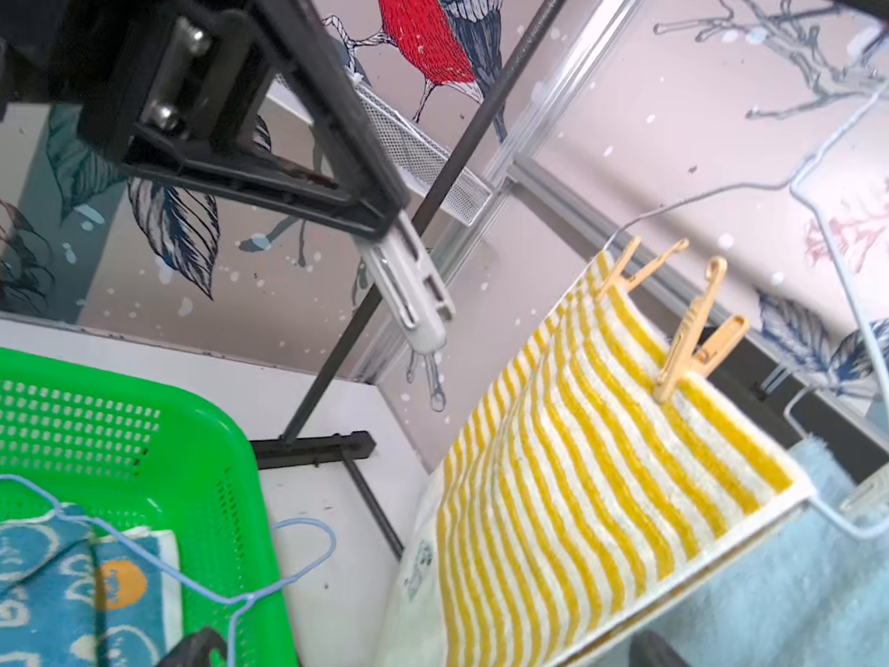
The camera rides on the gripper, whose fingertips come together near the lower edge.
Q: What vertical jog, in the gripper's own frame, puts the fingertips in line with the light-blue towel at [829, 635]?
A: Down 17.5 centimeters.
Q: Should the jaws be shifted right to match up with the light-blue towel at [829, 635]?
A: Yes.
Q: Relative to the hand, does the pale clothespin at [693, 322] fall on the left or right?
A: Right.
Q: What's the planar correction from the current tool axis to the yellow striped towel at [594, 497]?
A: Right 9.8 centimeters; down 10.6 centimeters.
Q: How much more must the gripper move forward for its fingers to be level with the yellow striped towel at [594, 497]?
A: 17.0 centimeters.
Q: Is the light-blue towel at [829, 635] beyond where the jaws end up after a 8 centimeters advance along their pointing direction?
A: Yes.
